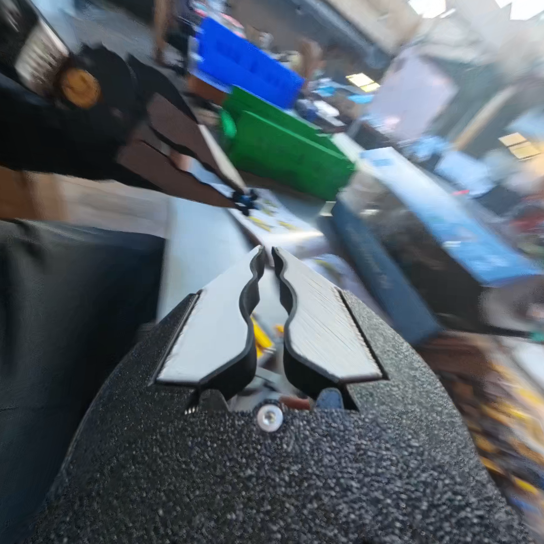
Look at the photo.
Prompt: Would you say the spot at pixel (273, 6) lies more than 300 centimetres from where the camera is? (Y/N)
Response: Y

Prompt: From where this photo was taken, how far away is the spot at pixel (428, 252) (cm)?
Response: 27.8 centimetres

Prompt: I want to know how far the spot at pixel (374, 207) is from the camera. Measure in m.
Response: 0.368 metres

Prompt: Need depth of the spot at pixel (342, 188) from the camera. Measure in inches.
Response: 21.4 inches

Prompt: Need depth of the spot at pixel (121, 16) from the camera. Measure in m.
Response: 4.812 metres

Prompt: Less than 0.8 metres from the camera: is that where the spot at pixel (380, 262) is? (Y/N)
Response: Y

